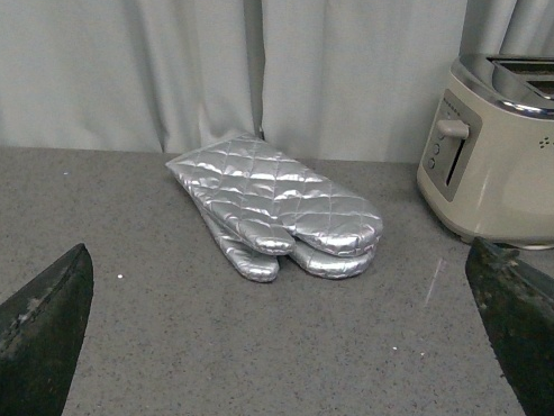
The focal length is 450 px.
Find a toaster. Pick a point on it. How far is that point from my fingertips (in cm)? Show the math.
Where the fingertips would meet: at (277, 253), depth: about 10.2 cm
Toaster: at (506, 165), depth: about 46.6 cm
Ahead = object depth - fingertip depth = 46.6 - 10.2 = 36.4 cm
Right of the fingertips: about 27.7 cm
Down from the fingertips: about -2.5 cm
Total distance = sqrt(ahead^2 + right^2 + down^2) = sqrt(36.4^2 + 27.7^2 + (-2.5)^2) = 45.8 cm
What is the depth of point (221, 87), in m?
0.63
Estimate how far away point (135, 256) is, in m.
0.50
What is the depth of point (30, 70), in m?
0.63
